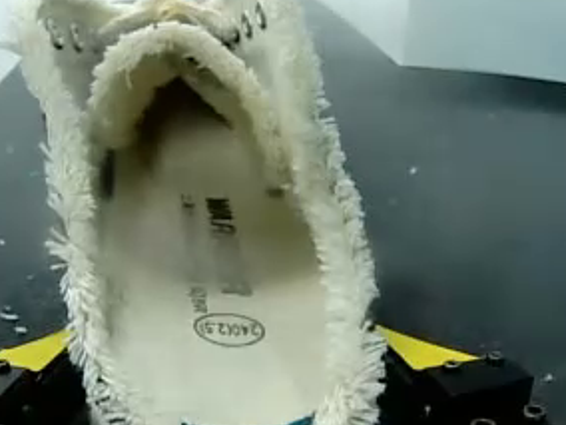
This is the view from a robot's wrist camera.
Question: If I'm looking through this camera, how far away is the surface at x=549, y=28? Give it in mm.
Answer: around 349 mm

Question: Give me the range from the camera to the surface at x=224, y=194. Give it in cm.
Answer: around 13.8 cm

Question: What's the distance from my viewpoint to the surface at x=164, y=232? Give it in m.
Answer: around 0.124 m

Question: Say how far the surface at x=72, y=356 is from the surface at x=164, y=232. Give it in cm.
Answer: around 5.3 cm

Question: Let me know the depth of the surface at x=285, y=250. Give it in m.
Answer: around 0.122 m

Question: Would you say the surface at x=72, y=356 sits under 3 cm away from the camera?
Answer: no

